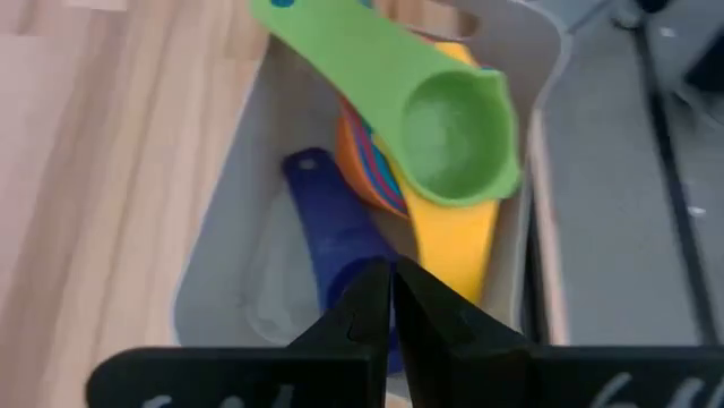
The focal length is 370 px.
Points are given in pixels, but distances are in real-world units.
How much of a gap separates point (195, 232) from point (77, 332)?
0.267ft

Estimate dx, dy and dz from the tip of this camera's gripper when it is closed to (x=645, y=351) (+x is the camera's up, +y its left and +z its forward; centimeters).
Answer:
(0.4, -1.8, -7.3)

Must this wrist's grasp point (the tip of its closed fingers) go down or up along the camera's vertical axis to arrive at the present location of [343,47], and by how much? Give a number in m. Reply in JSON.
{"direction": "up", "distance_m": 0.092}

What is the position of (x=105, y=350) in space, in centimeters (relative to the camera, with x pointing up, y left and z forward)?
(-8.1, 14.2, 20.3)

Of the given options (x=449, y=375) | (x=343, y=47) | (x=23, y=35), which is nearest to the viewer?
(x=449, y=375)

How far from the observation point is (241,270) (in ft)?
0.697

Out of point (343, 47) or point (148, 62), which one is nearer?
point (343, 47)

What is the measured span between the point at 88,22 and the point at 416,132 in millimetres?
247

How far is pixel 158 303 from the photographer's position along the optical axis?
214 millimetres

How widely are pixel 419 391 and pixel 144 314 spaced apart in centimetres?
19.2

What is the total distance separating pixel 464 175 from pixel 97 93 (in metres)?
0.240

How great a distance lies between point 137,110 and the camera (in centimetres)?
24.2

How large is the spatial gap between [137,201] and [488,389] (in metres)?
0.238

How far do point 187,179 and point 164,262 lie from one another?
0.053m

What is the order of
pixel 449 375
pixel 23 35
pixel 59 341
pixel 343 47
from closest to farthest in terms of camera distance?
pixel 449 375, pixel 343 47, pixel 59 341, pixel 23 35

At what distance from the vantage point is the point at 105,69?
0.808 ft

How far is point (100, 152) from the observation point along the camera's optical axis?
0.758 ft

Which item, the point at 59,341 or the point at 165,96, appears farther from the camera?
the point at 165,96

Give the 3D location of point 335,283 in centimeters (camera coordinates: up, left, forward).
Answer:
(-4.3, 1.4, 20.3)

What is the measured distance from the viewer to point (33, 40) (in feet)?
0.799

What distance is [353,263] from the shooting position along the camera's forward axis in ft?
0.677

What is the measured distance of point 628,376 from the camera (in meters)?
0.036

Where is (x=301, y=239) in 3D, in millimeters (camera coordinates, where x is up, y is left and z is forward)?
(-21, 37, 234)

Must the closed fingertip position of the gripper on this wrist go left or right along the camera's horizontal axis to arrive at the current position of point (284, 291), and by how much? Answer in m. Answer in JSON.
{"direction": "left", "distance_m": 0.057}

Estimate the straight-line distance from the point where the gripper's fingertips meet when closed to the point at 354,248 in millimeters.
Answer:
102

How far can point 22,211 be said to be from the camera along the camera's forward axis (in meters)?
0.215

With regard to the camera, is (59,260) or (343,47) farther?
(59,260)
